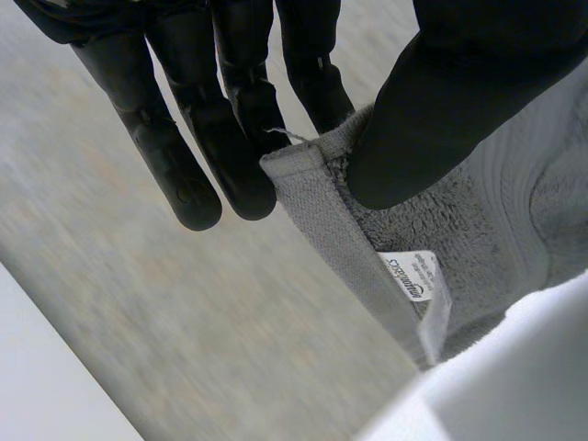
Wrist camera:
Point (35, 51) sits 63.8 centimeters from the camera.
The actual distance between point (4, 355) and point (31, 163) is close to 31.6 centimeters.
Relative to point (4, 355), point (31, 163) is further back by 13.4 centimeters.
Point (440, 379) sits 55.2 centimeters from the camera.
